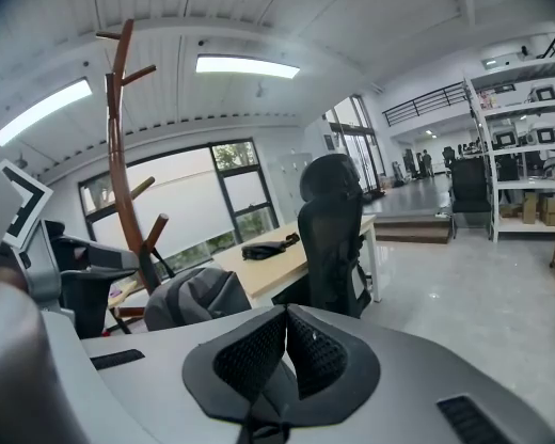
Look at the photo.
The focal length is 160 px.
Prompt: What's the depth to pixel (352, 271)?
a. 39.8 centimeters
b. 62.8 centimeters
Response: b

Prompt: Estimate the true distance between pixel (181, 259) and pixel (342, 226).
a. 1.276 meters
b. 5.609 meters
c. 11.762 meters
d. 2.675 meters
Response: d

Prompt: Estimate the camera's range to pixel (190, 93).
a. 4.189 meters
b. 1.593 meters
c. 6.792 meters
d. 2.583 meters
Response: b

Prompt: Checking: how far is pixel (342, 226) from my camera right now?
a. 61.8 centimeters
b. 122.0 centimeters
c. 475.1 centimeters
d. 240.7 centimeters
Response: a

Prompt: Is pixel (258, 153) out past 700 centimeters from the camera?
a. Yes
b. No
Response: b

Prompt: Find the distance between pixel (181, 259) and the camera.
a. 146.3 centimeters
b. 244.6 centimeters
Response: b

